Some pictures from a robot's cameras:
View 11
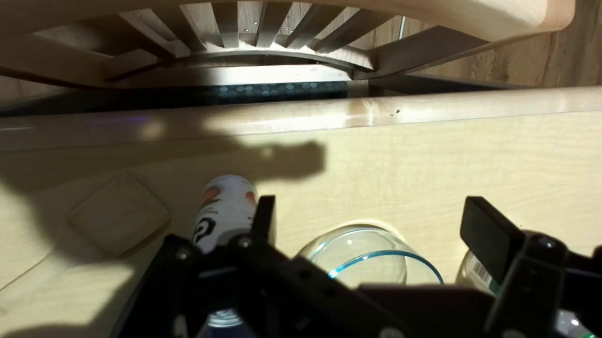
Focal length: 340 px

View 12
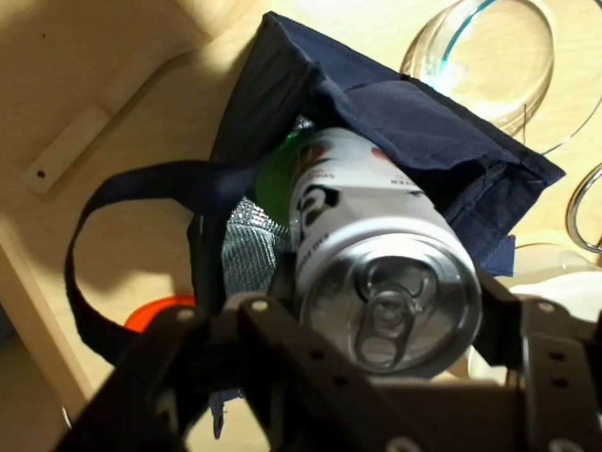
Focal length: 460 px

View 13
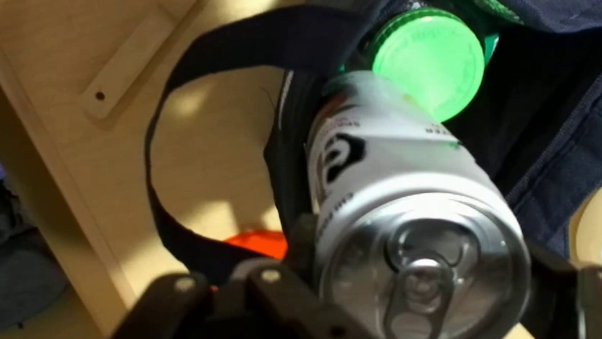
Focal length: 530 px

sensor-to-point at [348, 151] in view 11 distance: 0.36 meters
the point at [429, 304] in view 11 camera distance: 0.09 meters
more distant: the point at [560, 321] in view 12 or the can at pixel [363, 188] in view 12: The can at pixel [363, 188] in view 12
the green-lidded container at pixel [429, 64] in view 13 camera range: 0.27 meters
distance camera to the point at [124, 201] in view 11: 0.33 meters
